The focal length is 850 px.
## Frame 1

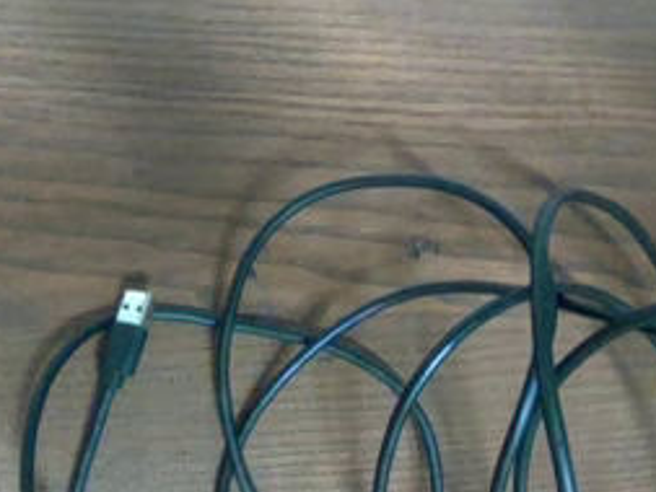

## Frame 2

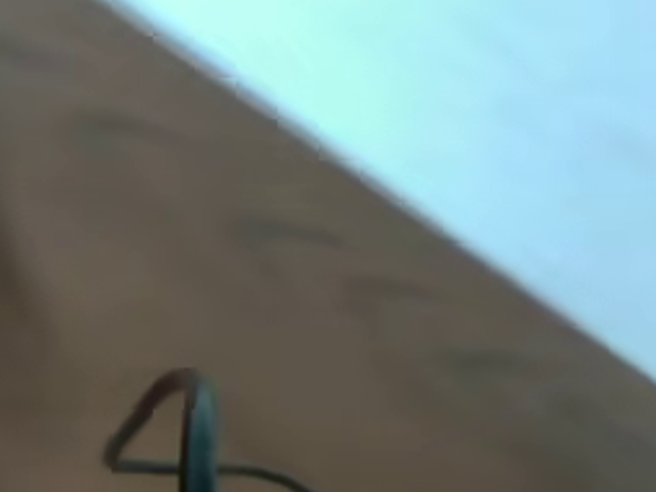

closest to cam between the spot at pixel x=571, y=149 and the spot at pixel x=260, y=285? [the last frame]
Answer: the spot at pixel x=260, y=285
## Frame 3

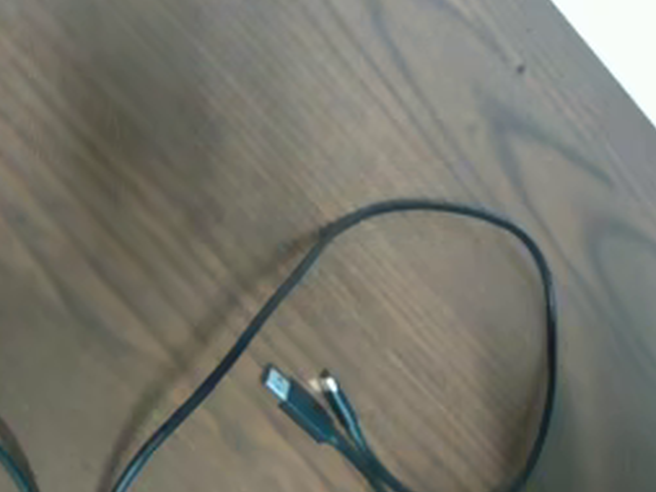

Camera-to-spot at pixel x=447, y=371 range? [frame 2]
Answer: 601 millimetres
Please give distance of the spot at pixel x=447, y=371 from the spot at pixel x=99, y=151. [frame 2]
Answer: 287 millimetres
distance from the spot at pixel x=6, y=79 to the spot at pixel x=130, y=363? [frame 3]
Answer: 127 millimetres
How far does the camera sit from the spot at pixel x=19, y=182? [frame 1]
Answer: 299 millimetres
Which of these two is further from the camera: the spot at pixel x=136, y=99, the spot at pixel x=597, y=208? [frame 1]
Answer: the spot at pixel x=597, y=208
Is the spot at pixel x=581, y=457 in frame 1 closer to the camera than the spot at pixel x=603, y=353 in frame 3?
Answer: yes
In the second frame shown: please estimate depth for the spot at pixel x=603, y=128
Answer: 582 millimetres
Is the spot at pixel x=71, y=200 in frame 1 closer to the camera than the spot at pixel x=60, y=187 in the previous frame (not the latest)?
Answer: yes
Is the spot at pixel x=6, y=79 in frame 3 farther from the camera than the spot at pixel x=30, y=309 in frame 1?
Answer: yes
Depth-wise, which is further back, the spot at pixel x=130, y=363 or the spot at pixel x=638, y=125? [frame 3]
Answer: the spot at pixel x=638, y=125
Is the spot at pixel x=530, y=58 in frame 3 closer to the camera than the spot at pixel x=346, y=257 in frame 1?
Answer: no
